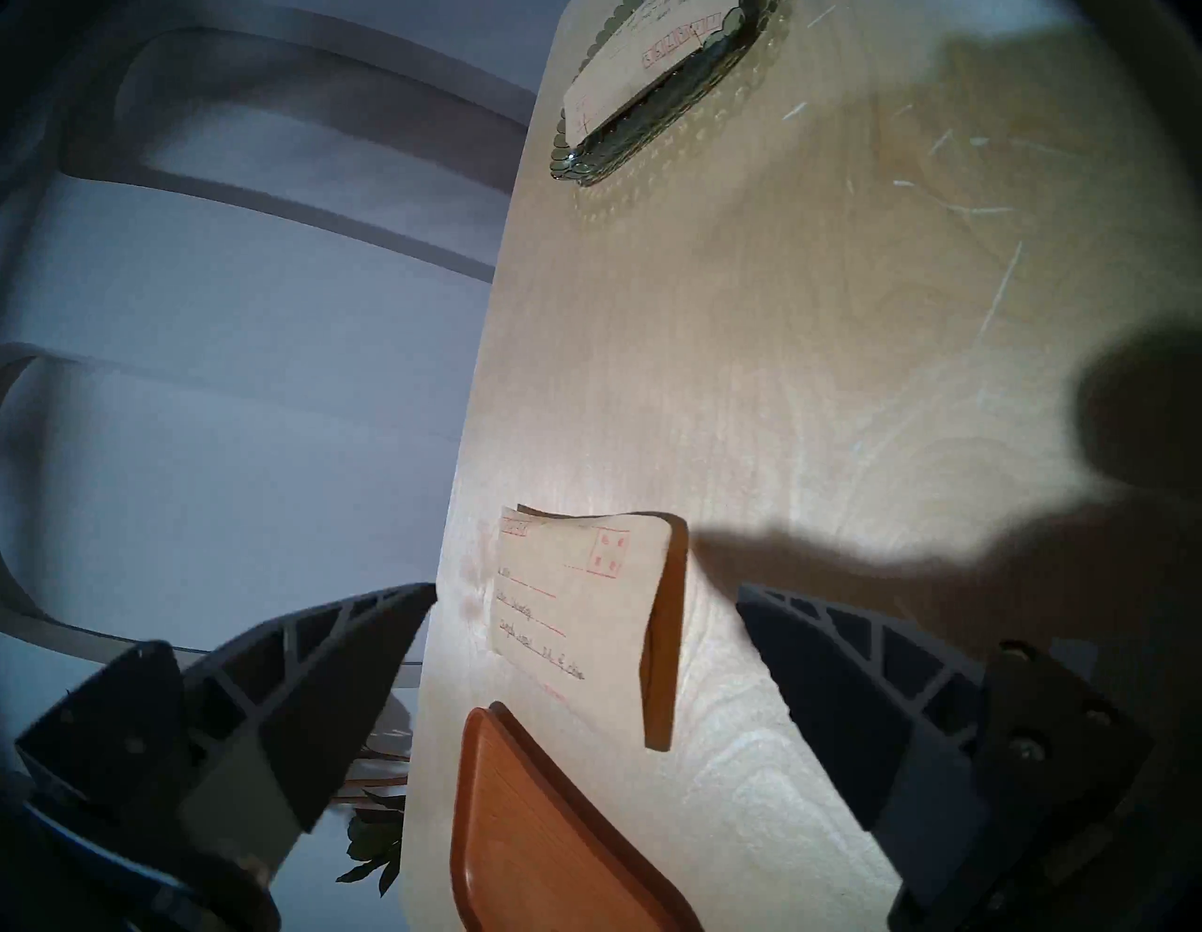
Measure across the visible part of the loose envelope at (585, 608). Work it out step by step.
Real size ~ 8.6 cm
Edges: (575, 713), (594, 516)
Apparent size = sqrt((594 - 575)**2 + (713 - 516)**2) = 198 px
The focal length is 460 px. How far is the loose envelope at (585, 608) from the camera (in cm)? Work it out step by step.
Depth = focal length * real size / apparent size = 460 * 8.6 / 198 = 20.0 cm
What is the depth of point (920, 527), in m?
0.107
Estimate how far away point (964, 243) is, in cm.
10.4
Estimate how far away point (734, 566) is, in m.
0.156
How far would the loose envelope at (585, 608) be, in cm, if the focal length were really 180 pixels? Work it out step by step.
Depth = focal length * real size / apparent size = 180 * 8.6 / 198 = 7.8 cm
